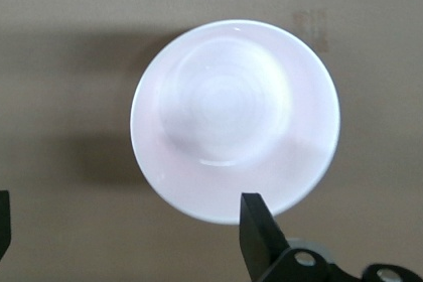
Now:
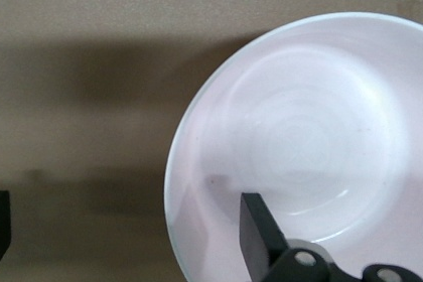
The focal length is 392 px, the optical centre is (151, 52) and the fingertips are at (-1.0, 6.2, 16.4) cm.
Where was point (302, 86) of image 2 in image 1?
[227, 62]
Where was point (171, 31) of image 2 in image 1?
[145, 21]
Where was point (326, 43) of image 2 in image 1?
[243, 36]
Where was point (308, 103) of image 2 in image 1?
[230, 74]
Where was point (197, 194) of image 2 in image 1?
[156, 130]
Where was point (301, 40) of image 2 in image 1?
[227, 33]
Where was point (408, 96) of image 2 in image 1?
[292, 76]
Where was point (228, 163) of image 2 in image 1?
[176, 111]
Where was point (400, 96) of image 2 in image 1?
[288, 74]
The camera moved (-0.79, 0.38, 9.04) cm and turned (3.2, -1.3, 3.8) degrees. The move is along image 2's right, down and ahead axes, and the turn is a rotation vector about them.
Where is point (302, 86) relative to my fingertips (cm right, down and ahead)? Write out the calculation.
Same point in image 1: (227, 62)
Lens distortion: small
Corrected for the turn = (227, 62) rotated by (-3.2, 1.3, -3.8) degrees = (238, 79)
Shift in x = 238 - 302 = -64 px
Pixels from centre = 238 - 151 = 87 px
Depth = (focal length × move right - pixels from centre × move ahead) / shift = (392 × (-0.79) - 87 × 9.04) / (-64) = (-309.68 - 786.48) / (-64) = -1096.16 / (-64) = 17.1 cm
Right of the camera = (x - centre x) × depth / focal length = (302 - 151) × 17.1 / 392 = 6.6 cm
Down from the camera = (y - centre y) × depth / focal length = (86 - 52) × 17.1 / 392 = 1.5 cm
From the fingertips = (right, down, depth) - fingertips = (6.6, 1.5, 17.1) - (-1.0, 6.2, 16.4) = (7.6, -4.7, 0.7) cm
Between the fingers? no
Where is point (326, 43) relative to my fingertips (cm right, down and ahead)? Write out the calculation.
Same point in image 1: (243, 36)
Lens distortion: small
Corrected for the turn = (243, 36) rotated by (-3.2, 1.3, -3.8) degrees = (252, 51)
Shift in x = 252 - 326 = -74 px
Pixels from centre = 252 - 151 = 101 px
Depth = (focal length × move right - pixels from centre × move ahead) / shift = (392 × (-0.79) - 101 × 9.04) / (-74) = (-309.68 - 913.04) / (-74) = -1222.72 / (-74) = 16.5 cm
Right of the camera = (x - centre x) × depth / focal length = (326 - 151) × 16.5 / 392 = 7.4 cm
Down from the camera = (y - centre y) × depth / focal length = (43 - 52) × 16.5 / 392 = -0.4 cm
From the fingertips = (right, down, depth) - fingertips = (7.4, -0.4, 16.5) - (-1.0, 6.2, 16.4) = (8.4, -6.6, 0.1) cm
Between the fingers? no
